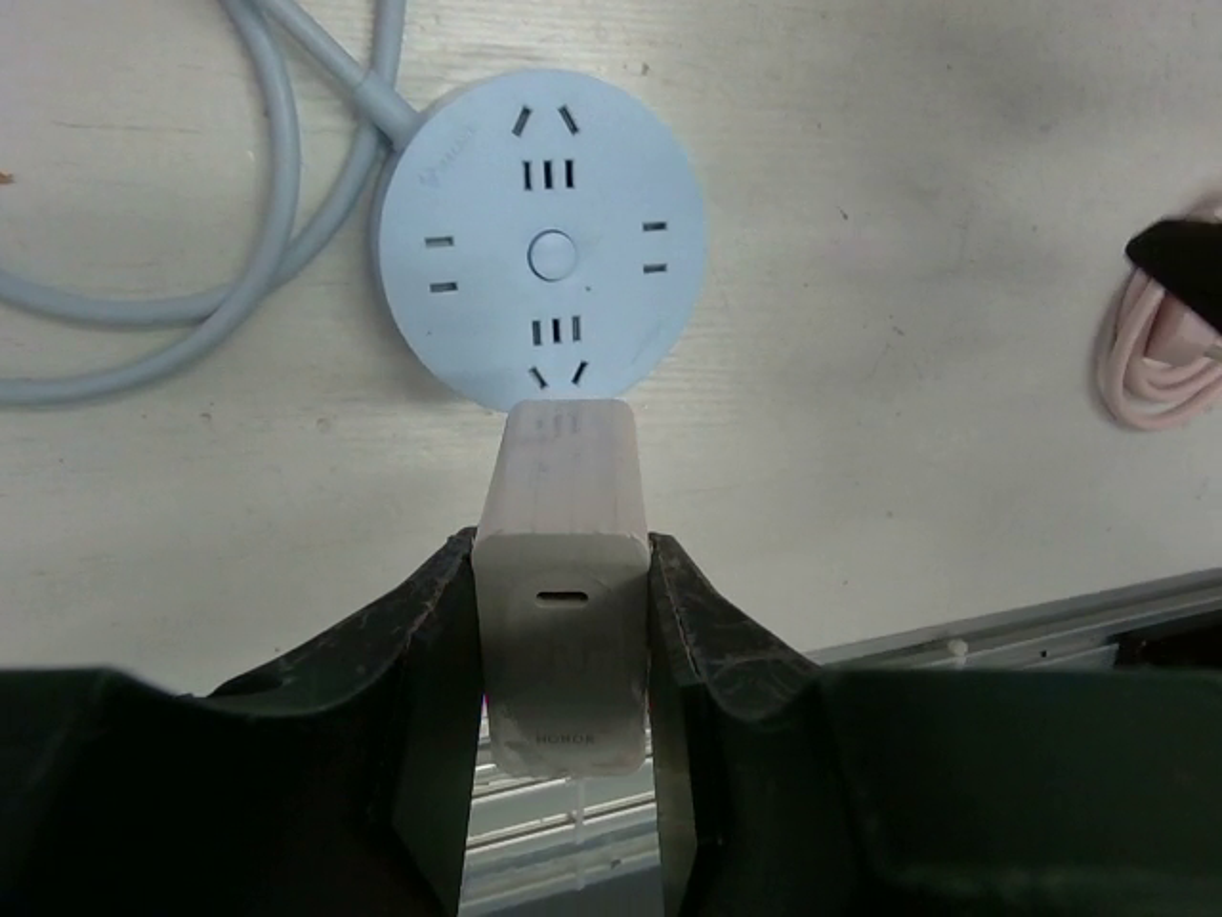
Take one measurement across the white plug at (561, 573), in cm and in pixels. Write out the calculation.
True span ~ 7.5 cm
Edge pixels: (561, 402), (561, 774)
Apparent span = 774 - 402 = 372 px
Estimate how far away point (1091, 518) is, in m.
0.40
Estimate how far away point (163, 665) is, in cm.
26.0
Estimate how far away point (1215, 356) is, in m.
0.37
